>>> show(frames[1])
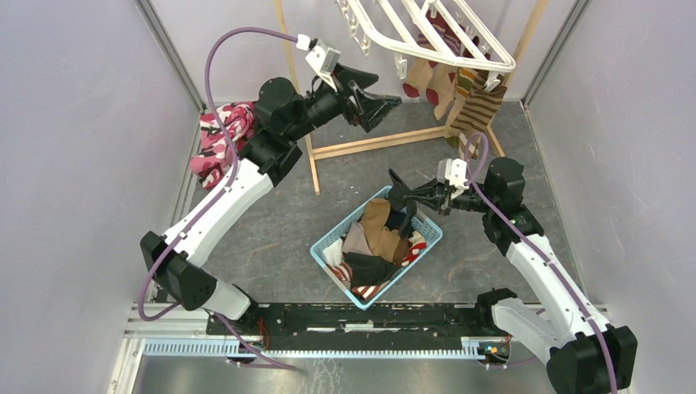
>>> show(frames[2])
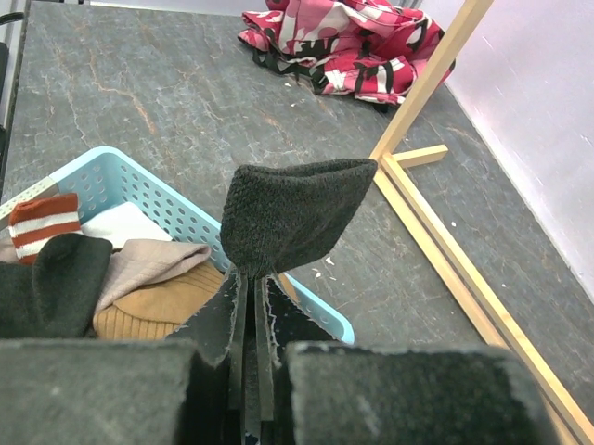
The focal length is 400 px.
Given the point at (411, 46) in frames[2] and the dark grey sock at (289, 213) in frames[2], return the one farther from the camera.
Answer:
The point at (411, 46) in frames[2] is the farther one.
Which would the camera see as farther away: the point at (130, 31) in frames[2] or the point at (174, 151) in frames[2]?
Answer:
Probably the point at (130, 31) in frames[2].
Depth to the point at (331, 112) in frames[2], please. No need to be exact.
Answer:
63 cm from the camera.
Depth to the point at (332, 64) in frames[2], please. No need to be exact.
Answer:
About 66 cm from the camera.
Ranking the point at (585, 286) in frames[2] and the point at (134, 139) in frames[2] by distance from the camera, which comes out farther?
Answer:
Probably the point at (585, 286) in frames[2].
